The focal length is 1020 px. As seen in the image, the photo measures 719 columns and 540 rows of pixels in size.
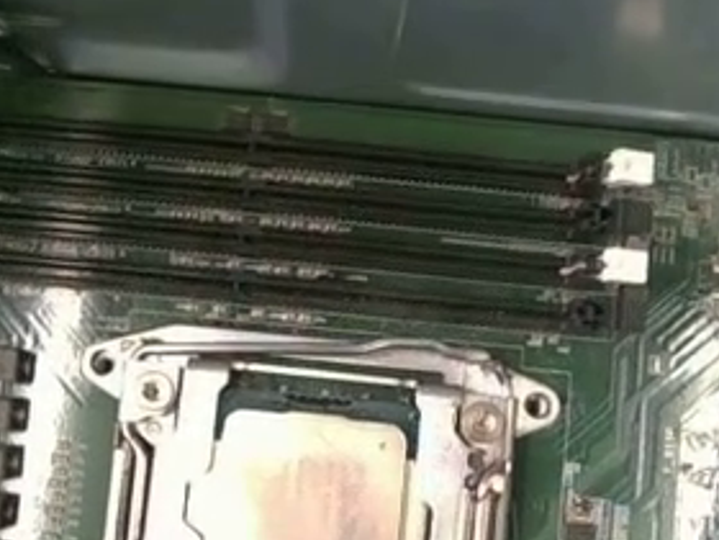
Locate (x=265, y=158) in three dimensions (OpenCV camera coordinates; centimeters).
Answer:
(-2.0, -2.4, 22.3)

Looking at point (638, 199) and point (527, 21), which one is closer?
point (527, 21)

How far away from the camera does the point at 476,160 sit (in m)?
0.225

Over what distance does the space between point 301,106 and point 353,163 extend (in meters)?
0.018

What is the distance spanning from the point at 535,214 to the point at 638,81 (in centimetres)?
3.4

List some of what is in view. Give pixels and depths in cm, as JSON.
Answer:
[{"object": "pale silvery-beige square cpu", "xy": [311, 515], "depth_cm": 20.6}]

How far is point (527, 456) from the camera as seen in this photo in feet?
0.716

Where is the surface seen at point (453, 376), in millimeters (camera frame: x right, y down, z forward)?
(20, 23, 218)

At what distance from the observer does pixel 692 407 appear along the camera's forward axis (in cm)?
22.1

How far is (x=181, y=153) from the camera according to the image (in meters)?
0.223

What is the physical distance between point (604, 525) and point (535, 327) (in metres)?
0.045

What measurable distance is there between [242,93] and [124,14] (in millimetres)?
35

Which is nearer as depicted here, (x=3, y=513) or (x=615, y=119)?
(x=3, y=513)

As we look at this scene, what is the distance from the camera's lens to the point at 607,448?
0.718ft

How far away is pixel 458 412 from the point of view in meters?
0.214

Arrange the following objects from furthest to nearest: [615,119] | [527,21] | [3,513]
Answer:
[615,119] > [3,513] > [527,21]

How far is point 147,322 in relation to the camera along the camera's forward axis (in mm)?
219

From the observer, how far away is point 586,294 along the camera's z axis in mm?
217
